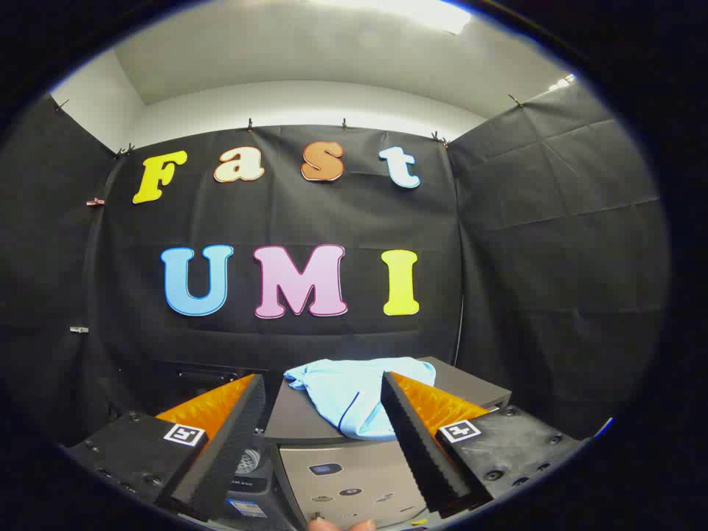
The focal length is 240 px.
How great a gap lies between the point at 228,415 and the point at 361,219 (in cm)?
100.2

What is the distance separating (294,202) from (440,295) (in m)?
0.791

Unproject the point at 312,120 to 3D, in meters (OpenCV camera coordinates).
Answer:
(-0.217, -1.011, 1.199)

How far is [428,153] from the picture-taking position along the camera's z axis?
118.8cm

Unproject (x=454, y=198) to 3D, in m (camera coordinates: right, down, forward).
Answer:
(0.526, -0.398, 1.130)

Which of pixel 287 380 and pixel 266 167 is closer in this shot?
pixel 287 380

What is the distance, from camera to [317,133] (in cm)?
110.1

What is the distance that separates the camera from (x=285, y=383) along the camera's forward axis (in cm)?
44.8

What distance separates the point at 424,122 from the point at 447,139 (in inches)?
15.43

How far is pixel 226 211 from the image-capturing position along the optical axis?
2.972 ft

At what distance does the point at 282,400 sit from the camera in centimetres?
36.2

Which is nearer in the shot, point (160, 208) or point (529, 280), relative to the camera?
point (529, 280)

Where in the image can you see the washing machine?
(354,472)

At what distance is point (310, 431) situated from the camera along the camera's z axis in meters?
0.266

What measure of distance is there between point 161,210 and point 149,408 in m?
1.082

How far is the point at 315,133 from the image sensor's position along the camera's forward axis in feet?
3.598

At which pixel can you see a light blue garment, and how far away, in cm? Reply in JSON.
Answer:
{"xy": [354, 390], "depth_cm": 36.1}

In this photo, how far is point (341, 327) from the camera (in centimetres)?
91.5
